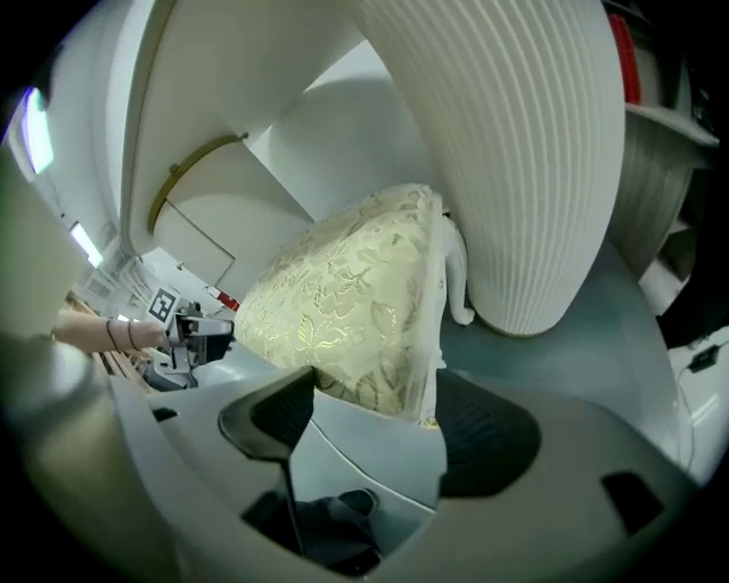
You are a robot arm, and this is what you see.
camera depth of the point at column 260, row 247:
393 mm
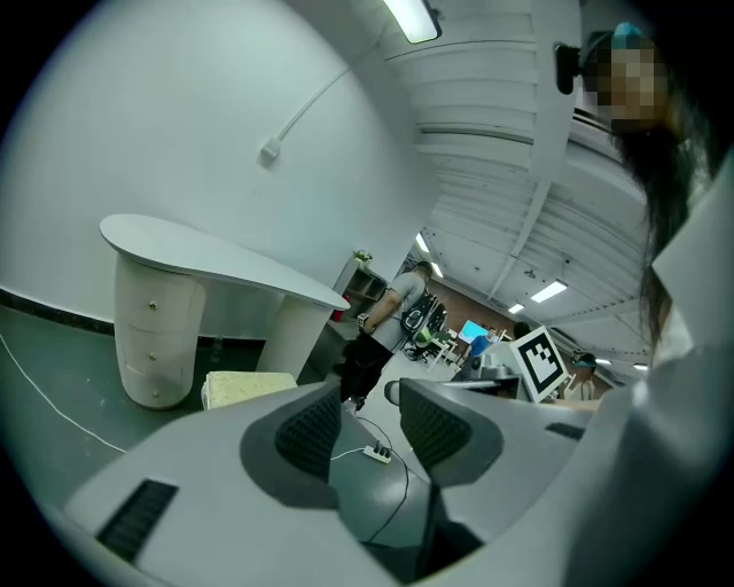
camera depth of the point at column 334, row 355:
1525 mm
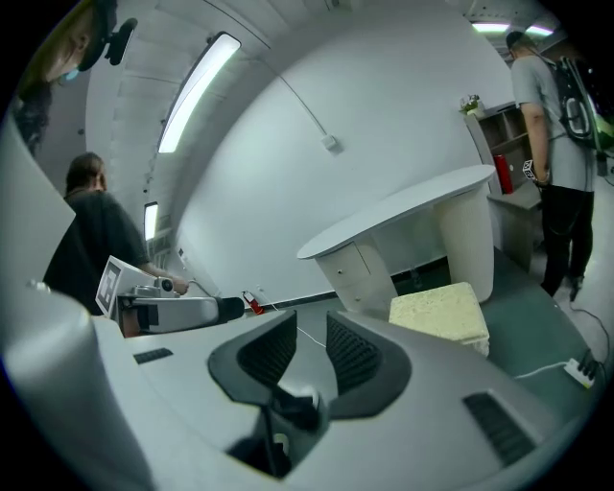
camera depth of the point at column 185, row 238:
2645 mm
